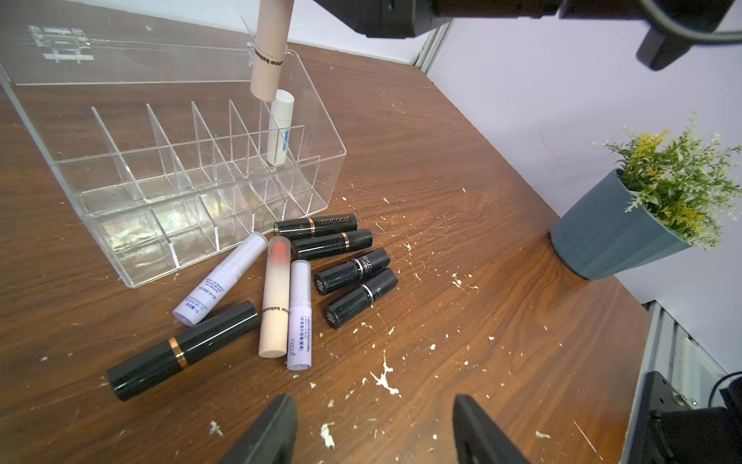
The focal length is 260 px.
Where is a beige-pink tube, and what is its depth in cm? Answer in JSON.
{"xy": [266, 70], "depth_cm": 18.7}
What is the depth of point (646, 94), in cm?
43.0
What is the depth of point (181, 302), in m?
0.173
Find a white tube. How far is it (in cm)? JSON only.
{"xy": [212, 289], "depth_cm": 18.4}
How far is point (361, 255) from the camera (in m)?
0.257
